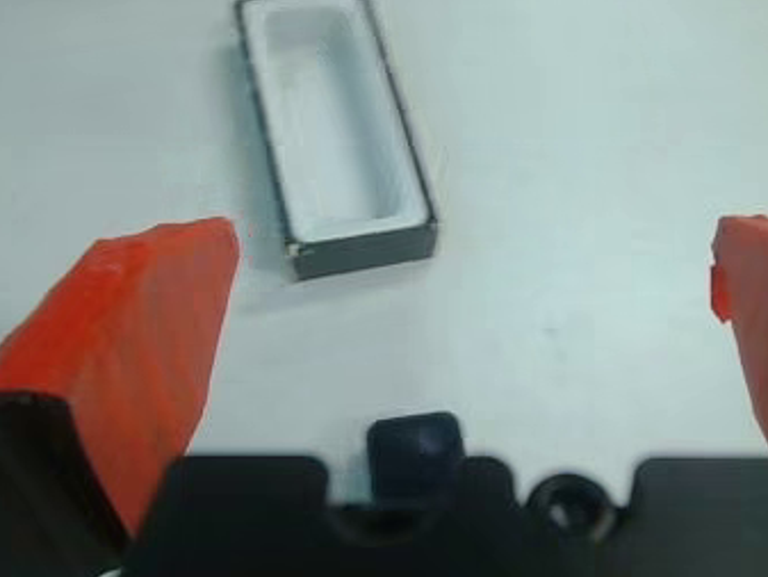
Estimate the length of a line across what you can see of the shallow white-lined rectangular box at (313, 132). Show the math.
True span: about 4.7 cm
Opposite edges: (265, 143), (403, 113)
Apparent span = sqrt((403 - 265)^2 + (143 - 113)^2) = 141 px
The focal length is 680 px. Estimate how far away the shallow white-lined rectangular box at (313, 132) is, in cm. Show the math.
Distance from the camera = focal length * true span / apparent span = 680 * 4.7 / 141 = 22.7 cm
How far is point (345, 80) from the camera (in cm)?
24.9
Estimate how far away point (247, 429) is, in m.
0.200
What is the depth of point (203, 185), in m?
0.231
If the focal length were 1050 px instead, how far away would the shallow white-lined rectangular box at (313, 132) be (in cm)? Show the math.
Distance from the camera = focal length * true span / apparent span = 1050 * 4.7 / 141 = 35.0 cm
